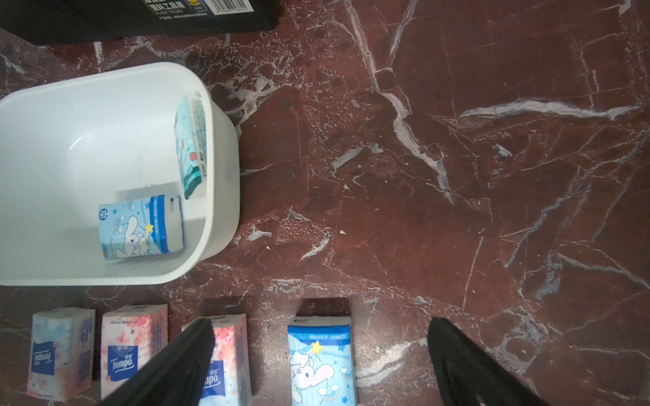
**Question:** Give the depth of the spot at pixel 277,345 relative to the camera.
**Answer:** 21.9 cm, roughly.

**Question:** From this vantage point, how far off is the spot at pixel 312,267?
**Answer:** 21.8 cm or so.

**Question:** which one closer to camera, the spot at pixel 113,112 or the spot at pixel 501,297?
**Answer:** The spot at pixel 501,297, it seems.

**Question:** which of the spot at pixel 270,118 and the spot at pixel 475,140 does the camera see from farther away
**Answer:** The spot at pixel 270,118 is the farther one.

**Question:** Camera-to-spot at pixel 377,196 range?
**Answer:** 21.3 cm.

